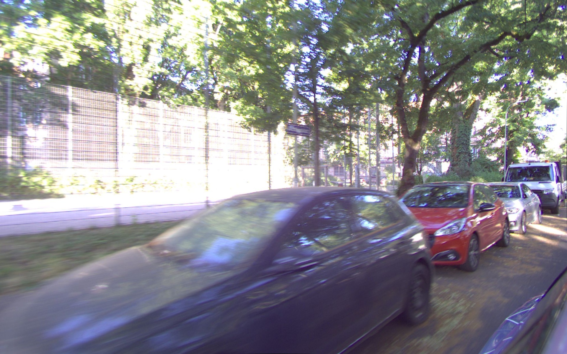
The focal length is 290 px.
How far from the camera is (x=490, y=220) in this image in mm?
5485

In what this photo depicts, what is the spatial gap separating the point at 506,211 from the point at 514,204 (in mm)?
1794

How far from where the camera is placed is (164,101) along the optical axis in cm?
841

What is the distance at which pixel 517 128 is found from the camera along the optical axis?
95.9ft

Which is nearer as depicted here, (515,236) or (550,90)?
(515,236)

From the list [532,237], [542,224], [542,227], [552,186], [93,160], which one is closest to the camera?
[532,237]

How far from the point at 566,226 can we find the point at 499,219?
518cm

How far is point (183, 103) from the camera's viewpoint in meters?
8.80

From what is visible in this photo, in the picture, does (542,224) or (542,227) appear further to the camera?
(542,224)

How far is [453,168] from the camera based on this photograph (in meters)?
23.2

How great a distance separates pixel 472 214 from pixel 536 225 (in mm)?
6288

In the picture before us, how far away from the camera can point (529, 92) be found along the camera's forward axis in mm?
28476

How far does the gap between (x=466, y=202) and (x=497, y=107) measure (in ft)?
111

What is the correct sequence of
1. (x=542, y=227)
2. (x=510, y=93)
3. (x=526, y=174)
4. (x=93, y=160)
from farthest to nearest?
(x=510, y=93)
(x=93, y=160)
(x=526, y=174)
(x=542, y=227)

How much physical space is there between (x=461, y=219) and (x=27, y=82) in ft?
29.8

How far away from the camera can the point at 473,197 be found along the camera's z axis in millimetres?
5367

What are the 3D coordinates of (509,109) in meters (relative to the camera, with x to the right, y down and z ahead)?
(22.40, -5.98, 28.54)

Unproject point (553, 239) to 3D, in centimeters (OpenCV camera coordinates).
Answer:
(654, 152, 702)

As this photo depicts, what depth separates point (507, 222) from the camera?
6.58 m

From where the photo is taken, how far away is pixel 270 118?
8263mm

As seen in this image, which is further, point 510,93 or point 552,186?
point 510,93

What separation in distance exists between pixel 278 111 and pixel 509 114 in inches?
1202

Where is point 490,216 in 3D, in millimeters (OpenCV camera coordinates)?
(3998, 789, 5563)
